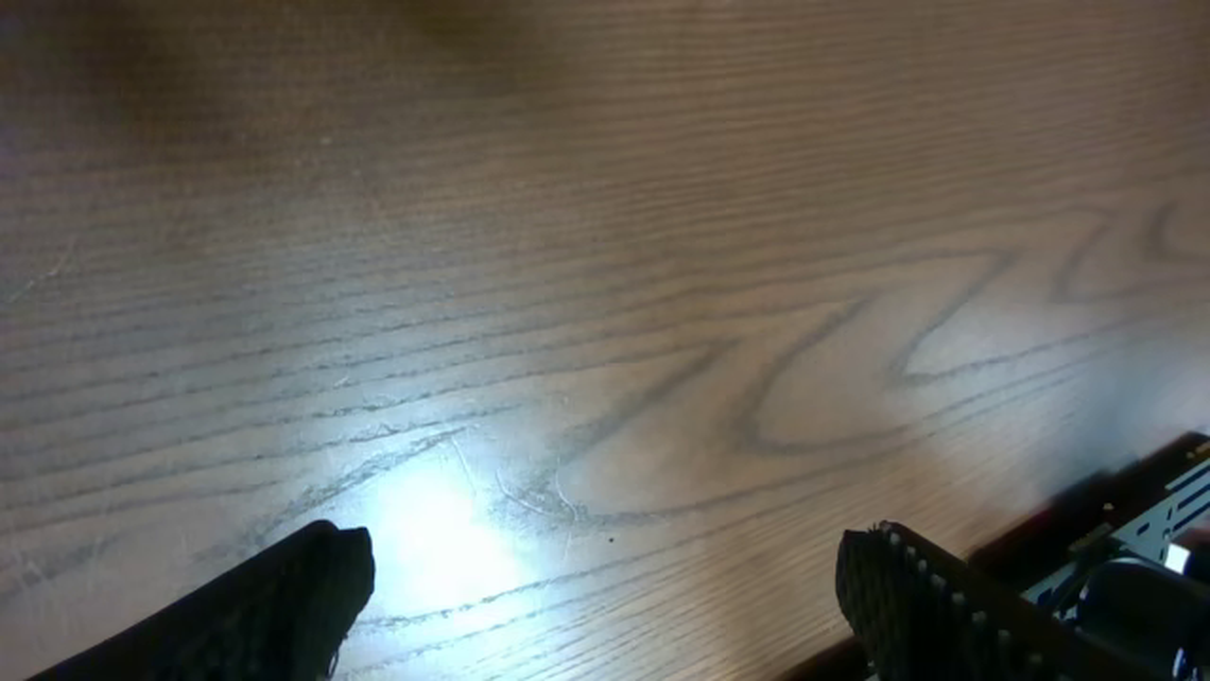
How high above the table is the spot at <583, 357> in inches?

0.0

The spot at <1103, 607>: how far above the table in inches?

1.9

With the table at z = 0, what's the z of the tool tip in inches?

4.9

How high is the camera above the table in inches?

7.8

